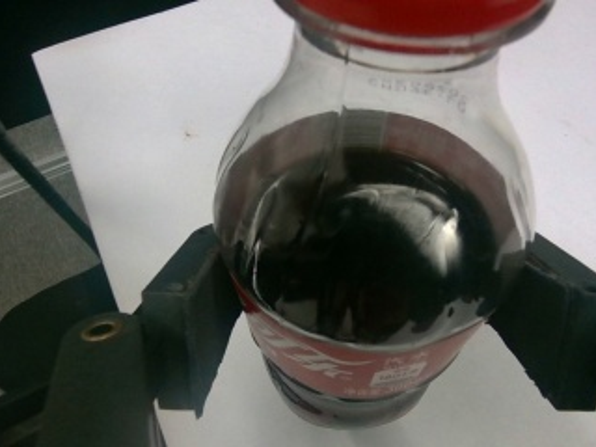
Looking through the camera, the surface at (230, 287) is about 9.5 cm away.
The 3D distance between the surface at (334, 108) and the surface at (585, 60) comes to 34.8 cm.
The distance between the lens and the surface at (144, 325) is 7.2 cm.
The distance from the camera to the surface at (546, 58) minus the distance to the surface at (334, 108) comes out to 25.0 cm.
Comparing how far the surface at (585, 60) and the surface at (121, 284) are from the camera, the nearer is the surface at (121, 284).
The real-world distance between the surface at (144, 325) and the surface at (546, 58) is approximately 36.3 cm.
